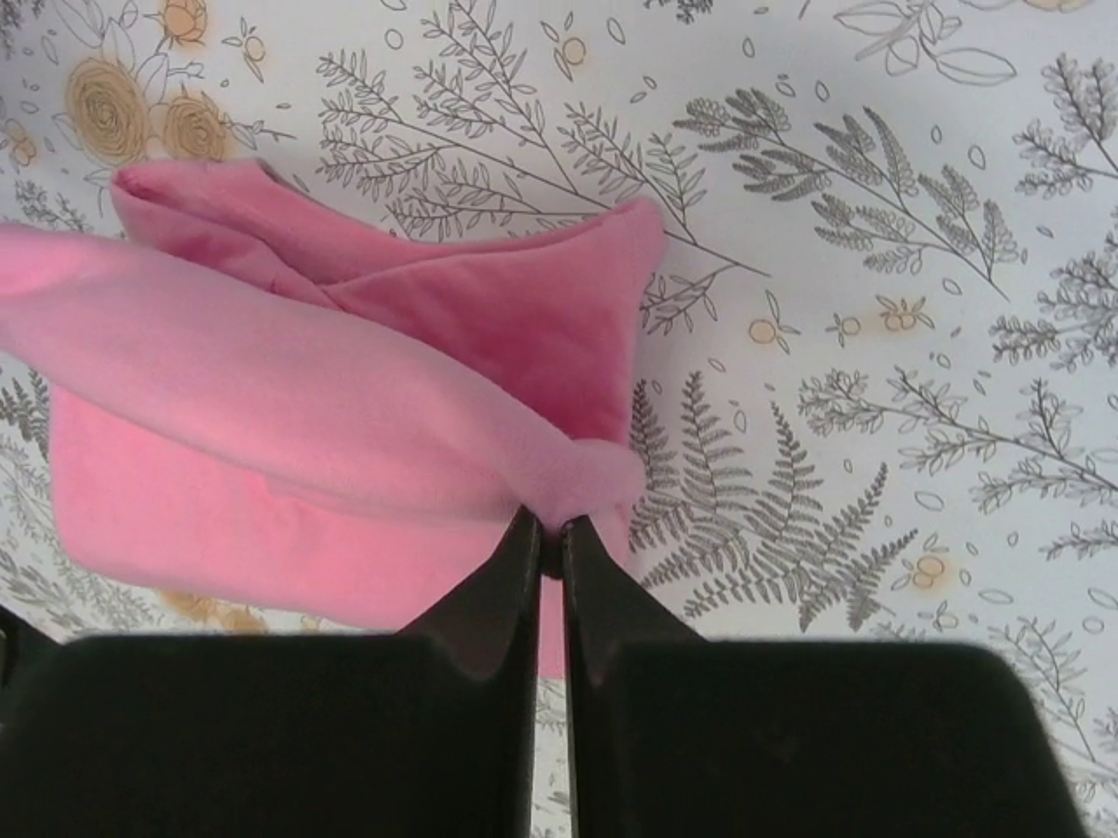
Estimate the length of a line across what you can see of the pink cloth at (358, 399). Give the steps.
Actual span ~ 17.9 cm
Opposite edges: (36, 368), (627, 426)
Span in pixels = sqrt((627 - 36)**2 + (426 - 368)**2) = 594 px
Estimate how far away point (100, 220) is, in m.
0.289
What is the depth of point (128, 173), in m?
0.257
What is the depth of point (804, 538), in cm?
25.4
